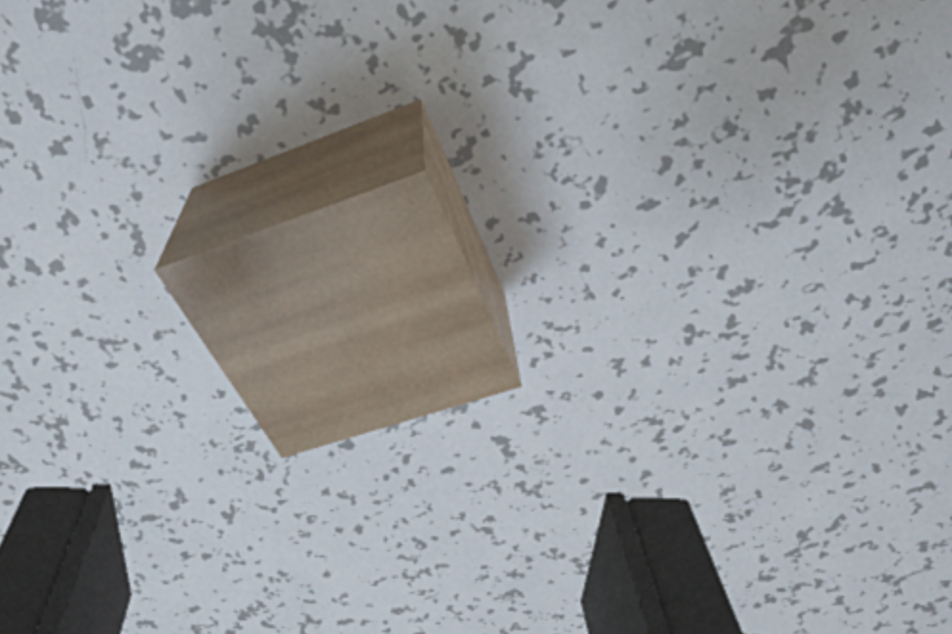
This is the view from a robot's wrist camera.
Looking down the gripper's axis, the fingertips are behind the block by 4 centimeters.
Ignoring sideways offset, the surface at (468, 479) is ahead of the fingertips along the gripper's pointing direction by 7 centimeters.
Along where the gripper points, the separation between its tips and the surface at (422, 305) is 4 centimeters.
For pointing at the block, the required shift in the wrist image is up.
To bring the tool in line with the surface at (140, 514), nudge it left.
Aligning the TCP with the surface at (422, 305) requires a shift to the right.
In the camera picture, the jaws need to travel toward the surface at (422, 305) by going up.
